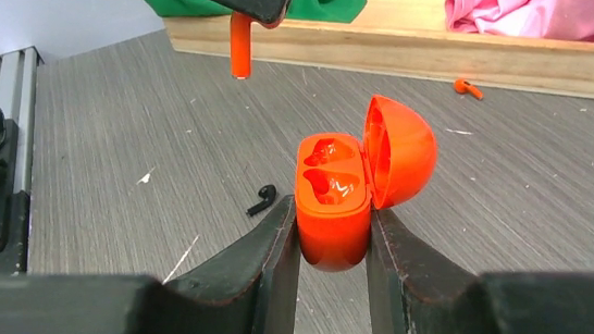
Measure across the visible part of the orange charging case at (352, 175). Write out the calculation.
True size ≈ 4.6 cm
Opposite edges: (299, 238), (409, 109)
Size in pixels = √((409 - 299)² + (238 - 109)²) = 170 px
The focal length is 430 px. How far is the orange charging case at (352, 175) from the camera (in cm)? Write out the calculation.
Distance from the camera = focal length · true size / size in pixels = 430 · 4.6 / 170 = 11.6 cm
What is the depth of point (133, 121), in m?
0.459
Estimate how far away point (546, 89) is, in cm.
42.5
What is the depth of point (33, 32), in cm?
61.2
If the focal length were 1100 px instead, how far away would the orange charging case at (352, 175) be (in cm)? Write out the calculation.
Distance from the camera = focal length · true size / size in pixels = 1100 · 4.6 / 170 = 29.8 cm
